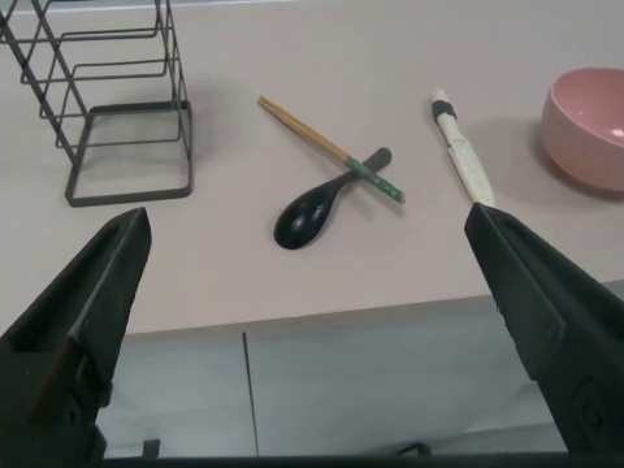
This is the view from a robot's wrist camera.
* **estimated depth of the spoon at (320, 207):** 36 cm
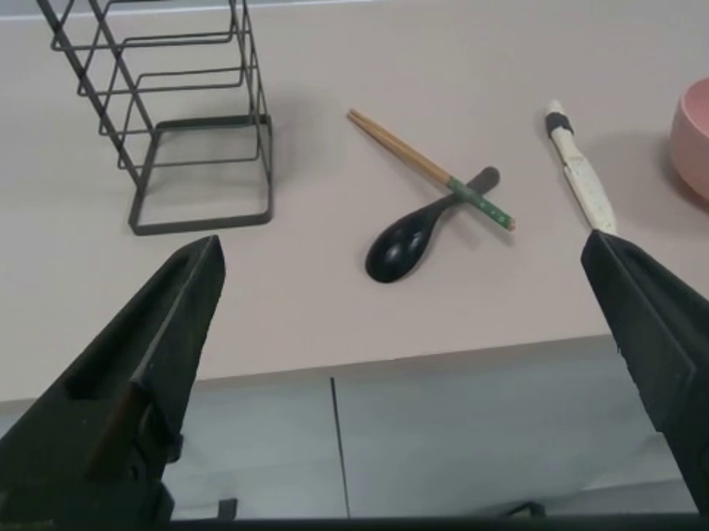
* **estimated depth of point (8, 33):** 62 cm
